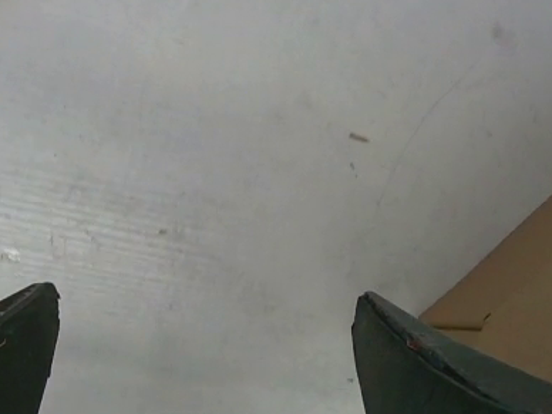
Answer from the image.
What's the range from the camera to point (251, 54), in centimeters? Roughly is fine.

30

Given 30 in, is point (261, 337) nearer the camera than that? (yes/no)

Yes.

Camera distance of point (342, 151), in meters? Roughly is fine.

0.32

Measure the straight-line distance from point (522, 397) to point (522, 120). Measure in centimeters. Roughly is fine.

32

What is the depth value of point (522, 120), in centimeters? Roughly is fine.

37

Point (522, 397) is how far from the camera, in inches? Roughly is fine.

3

